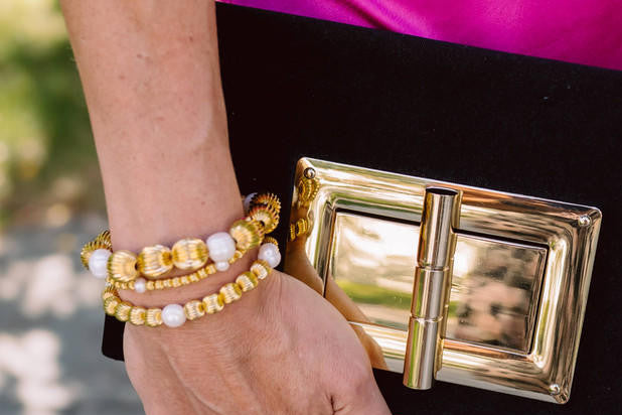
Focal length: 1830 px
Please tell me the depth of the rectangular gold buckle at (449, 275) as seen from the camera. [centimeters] 76.2 cm
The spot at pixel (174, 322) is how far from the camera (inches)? 28.3 in
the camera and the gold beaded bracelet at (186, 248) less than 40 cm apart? No
